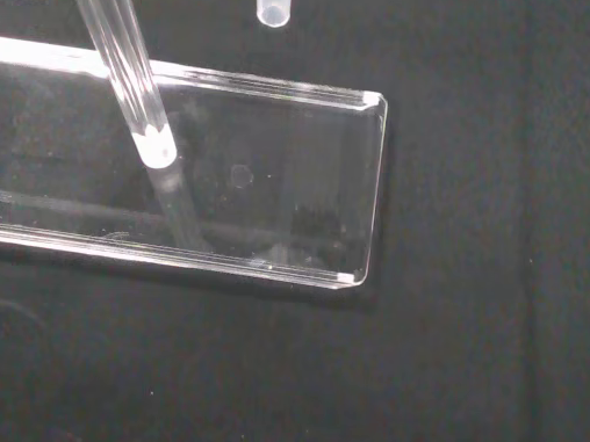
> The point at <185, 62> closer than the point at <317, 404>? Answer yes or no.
No.
